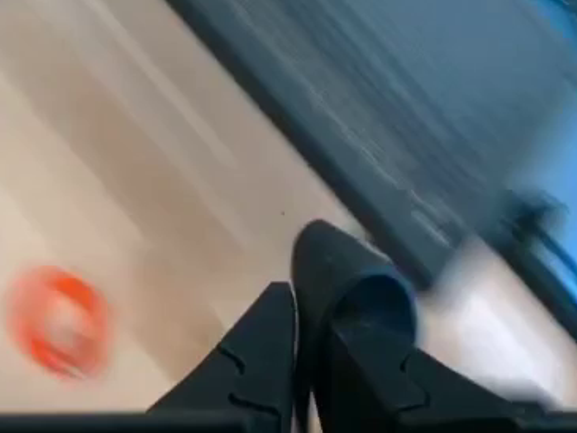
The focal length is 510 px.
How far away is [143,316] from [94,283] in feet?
0.113

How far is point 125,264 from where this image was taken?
30.4 cm

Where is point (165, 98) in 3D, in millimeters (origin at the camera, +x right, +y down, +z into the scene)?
(-89, -84, 363)

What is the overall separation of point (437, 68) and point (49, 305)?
0.238m

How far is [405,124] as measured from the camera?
0.227m

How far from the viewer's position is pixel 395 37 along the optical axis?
0.249 m

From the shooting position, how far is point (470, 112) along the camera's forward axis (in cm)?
25.4

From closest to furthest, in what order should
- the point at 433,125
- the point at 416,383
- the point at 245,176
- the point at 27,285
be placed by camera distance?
the point at 416,383, the point at 433,125, the point at 27,285, the point at 245,176

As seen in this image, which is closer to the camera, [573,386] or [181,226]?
[181,226]

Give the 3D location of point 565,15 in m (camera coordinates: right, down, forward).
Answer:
(1.377, -1.007, 2.641)

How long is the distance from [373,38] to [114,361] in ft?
0.710

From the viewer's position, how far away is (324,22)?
0.227 m

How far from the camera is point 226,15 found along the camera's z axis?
20.3 centimetres

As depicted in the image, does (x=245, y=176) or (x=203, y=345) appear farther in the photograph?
(x=245, y=176)

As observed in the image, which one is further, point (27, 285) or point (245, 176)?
point (245, 176)

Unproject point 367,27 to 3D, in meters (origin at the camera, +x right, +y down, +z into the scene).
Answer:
(0.036, -0.088, 0.241)

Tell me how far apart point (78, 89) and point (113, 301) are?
144 millimetres

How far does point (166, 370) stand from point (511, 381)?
0.284 m

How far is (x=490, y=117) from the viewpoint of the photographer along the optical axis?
26.1cm

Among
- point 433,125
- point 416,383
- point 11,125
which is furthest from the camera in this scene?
point 11,125

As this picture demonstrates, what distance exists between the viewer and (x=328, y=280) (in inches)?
3.85

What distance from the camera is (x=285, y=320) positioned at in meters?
0.084

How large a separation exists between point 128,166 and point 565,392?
40.1cm
